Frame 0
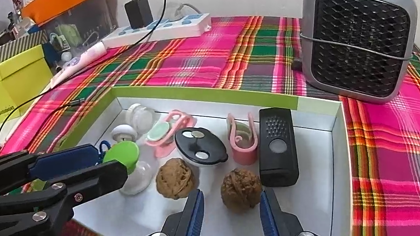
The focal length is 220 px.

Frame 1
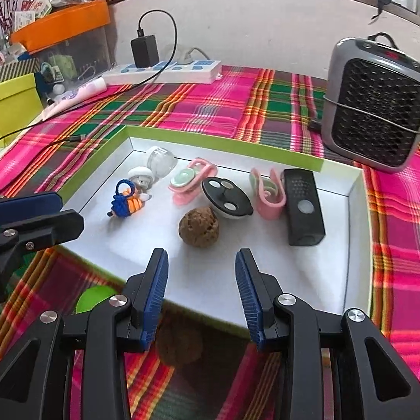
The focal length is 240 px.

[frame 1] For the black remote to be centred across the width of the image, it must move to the left.
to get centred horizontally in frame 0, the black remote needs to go left.
